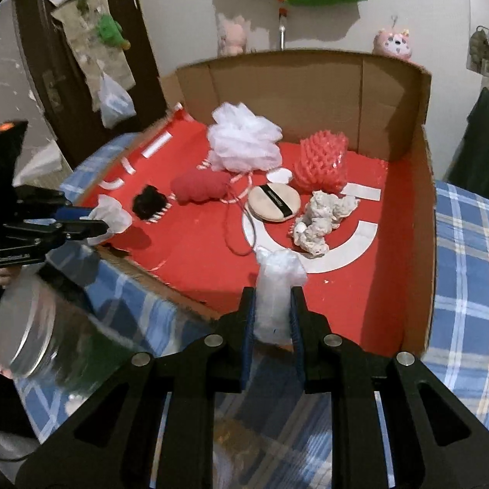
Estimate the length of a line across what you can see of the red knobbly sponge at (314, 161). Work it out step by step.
True size ≈ 4.8 cm
Edges: (297, 161), (345, 162)
Size in pixels = √((345 - 297)² + (162 - 161)²) = 48 px
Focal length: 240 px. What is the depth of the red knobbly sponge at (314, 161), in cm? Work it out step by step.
Depth = focal length · true size / size in pixels = 240 · 4.8 / 48 = 24.0 cm
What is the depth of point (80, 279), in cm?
22.2
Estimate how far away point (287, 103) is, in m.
0.28
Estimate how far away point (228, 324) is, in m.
0.09
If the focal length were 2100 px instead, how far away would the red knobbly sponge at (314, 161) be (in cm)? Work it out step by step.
Depth = focal length · true size / size in pixels = 2100 · 4.8 / 48 = 210.0 cm
